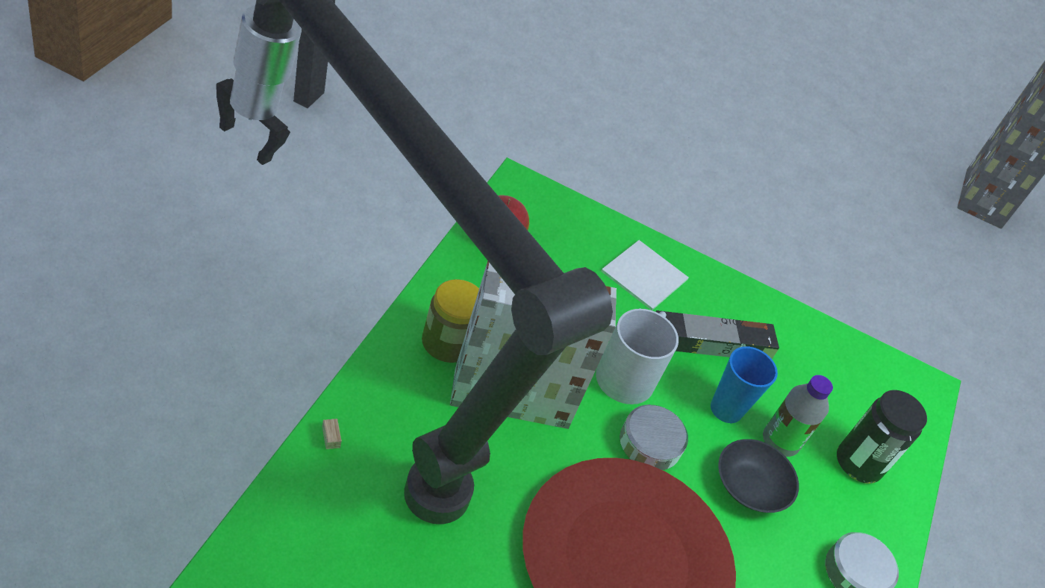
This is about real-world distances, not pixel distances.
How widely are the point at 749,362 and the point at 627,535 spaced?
303 mm

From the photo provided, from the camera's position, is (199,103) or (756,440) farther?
(199,103)

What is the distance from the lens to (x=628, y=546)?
4.367 feet

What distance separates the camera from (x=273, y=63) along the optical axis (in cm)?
133.4

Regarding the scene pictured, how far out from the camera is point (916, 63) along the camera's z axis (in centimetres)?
395.6

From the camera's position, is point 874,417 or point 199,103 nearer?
point 874,417

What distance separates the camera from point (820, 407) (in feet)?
4.640

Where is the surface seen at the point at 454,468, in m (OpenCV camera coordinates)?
(-0.075, 0.194, 1.219)

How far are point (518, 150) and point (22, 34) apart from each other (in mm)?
1393

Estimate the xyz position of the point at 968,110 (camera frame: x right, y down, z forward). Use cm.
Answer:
(155.9, -64.1, 382.9)

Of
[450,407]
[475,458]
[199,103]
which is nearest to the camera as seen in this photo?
[475,458]

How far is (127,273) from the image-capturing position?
254.4 cm

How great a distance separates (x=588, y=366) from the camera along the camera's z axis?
1331 mm

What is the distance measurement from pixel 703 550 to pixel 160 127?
2.071m

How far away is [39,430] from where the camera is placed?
7.336 feet

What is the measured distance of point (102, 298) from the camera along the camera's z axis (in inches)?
97.77

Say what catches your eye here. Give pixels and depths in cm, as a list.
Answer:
- can (861,563): 135.5 cm
- tile (645,274): 164.3 cm

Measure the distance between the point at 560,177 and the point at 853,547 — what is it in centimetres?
188.1
